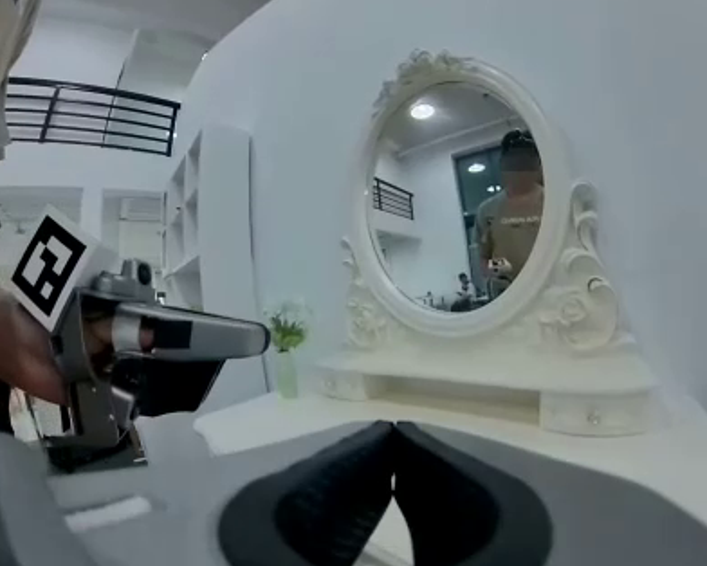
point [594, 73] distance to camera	340 mm
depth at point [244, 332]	191 mm
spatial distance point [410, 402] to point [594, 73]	829 mm
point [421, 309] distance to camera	643 mm
